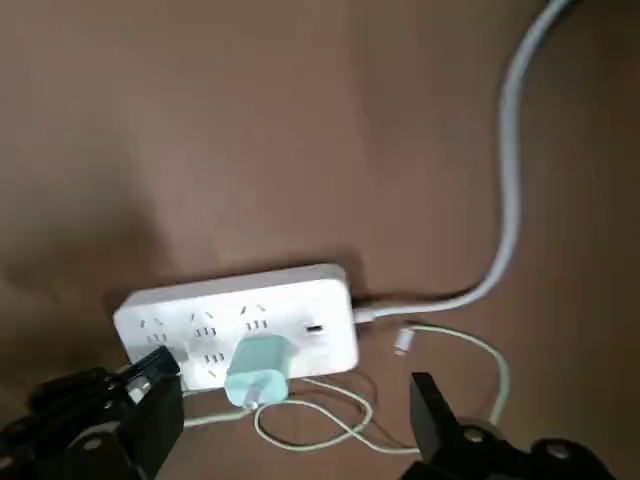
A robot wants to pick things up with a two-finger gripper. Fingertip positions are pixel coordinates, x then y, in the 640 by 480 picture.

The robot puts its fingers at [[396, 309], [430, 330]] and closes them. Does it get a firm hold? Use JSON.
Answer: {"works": false, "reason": "slips"}

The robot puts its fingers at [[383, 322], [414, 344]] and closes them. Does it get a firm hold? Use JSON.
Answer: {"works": true}

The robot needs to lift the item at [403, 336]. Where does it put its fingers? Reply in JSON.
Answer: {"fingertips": [[391, 318], [413, 343]]}

